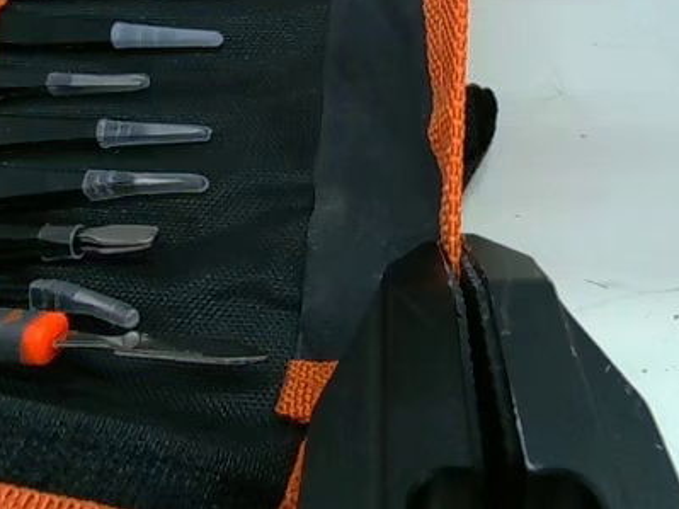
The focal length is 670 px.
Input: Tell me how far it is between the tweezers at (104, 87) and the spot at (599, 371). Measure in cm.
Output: Just about 12.4 cm.
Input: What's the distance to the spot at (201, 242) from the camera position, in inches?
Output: Roughly 5.2 in from the viewpoint.
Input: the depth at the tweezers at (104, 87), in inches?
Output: I'd estimate 5.9 in.
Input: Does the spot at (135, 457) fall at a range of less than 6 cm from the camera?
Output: no
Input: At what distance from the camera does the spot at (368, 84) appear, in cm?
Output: 13.5 cm from the camera.
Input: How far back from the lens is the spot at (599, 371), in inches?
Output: 2.6 in, roughly.
